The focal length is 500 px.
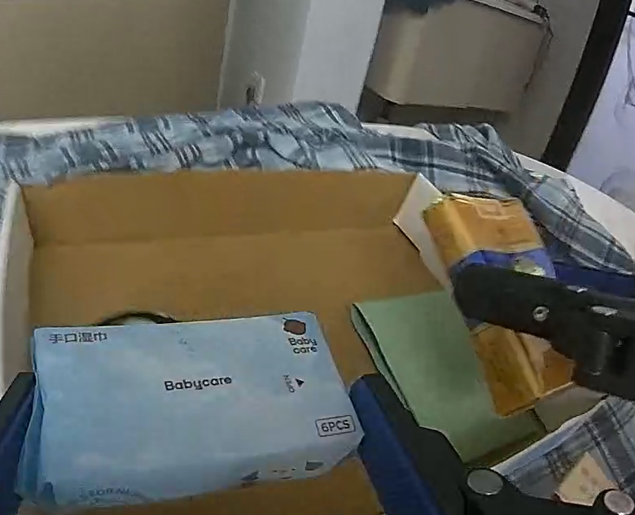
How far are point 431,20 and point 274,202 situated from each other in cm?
130.5

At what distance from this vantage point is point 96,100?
3.212 ft

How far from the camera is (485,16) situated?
1425mm

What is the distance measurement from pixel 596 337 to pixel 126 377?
116 millimetres

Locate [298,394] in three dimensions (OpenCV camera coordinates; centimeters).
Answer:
(-0.4, 3.2, 11.4)

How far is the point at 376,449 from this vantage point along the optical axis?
100 mm

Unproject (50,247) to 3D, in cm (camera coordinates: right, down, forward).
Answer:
(-13.4, -0.5, 22.7)

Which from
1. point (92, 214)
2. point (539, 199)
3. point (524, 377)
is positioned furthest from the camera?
point (539, 199)

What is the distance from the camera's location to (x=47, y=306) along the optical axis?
20.0 cm

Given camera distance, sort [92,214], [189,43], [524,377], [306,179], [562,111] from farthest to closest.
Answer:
[562,111]
[189,43]
[306,179]
[92,214]
[524,377]

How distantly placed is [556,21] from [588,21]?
154mm

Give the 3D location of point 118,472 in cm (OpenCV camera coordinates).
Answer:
(-3.8, 4.4, 8.8)

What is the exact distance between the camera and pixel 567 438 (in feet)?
0.753

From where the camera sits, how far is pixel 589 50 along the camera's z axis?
5.475 feet

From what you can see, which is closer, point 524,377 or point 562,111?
point 524,377

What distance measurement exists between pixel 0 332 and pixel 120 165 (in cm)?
17.8

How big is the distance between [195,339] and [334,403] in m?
0.036

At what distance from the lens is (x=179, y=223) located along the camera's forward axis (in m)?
0.256

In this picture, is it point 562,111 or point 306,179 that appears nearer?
point 306,179

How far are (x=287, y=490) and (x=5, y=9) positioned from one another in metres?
0.999

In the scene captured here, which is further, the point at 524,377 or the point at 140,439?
the point at 524,377

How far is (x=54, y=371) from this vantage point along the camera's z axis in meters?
0.098

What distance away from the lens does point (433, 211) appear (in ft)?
0.632
